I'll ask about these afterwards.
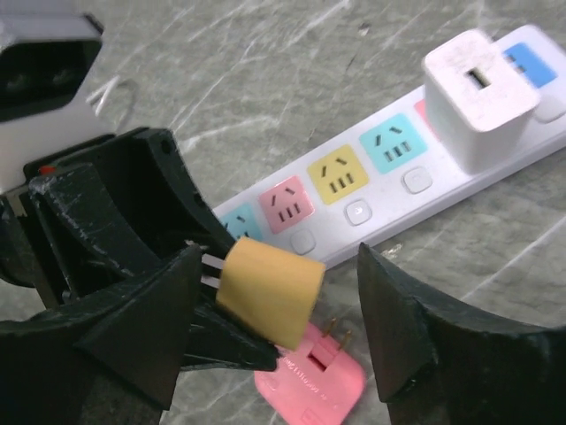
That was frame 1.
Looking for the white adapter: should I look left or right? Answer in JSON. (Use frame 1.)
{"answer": "right"}
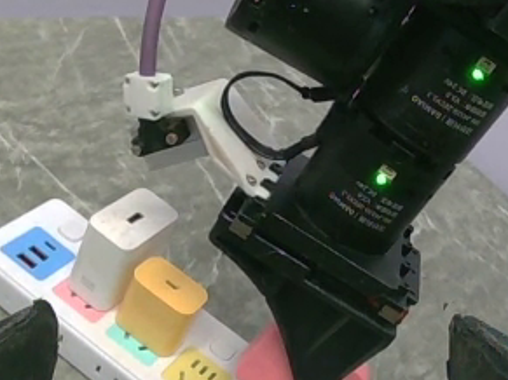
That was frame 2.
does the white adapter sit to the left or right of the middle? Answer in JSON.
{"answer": "left"}
